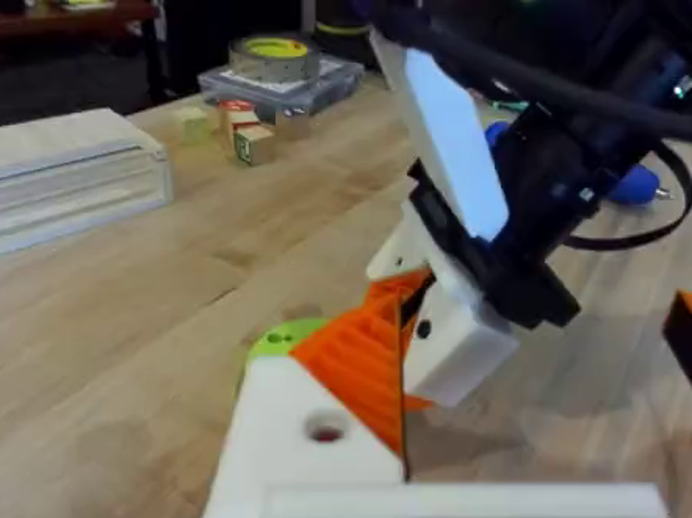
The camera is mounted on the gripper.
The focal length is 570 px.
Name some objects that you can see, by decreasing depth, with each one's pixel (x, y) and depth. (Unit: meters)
1. clear plastic container: [338, 79]; 0.752 m
2. tape roll: [255, 58]; 0.688 m
3. wooden alphabet block: [291, 124]; 0.641 m
4. wooden alphabet block: [235, 115]; 0.619 m
5. wooden alphabet block: [194, 125]; 0.607 m
6. wooden alphabet block: [255, 146]; 0.584 m
7. lime green plastic object: [282, 338]; 0.371 m

